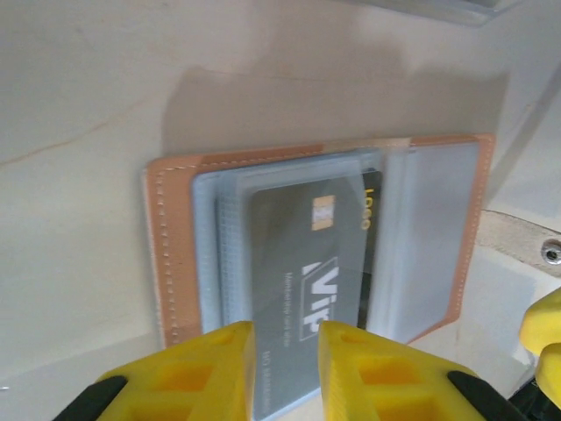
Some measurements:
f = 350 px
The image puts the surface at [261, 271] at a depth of 10 cm.
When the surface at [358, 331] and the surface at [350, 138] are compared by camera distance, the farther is the surface at [350, 138].
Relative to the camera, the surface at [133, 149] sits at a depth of 9 cm.
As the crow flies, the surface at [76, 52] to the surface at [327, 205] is 8 cm.
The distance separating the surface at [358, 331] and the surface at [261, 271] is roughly 3 cm.
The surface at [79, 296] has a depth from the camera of 9 cm.
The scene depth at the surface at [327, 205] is 11 cm.
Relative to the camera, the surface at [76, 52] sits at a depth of 8 cm.
